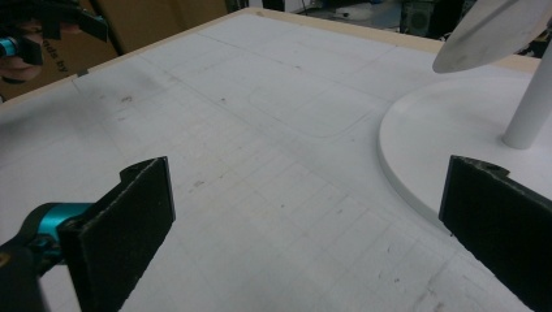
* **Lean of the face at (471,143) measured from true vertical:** 90°
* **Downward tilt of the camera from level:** 42°
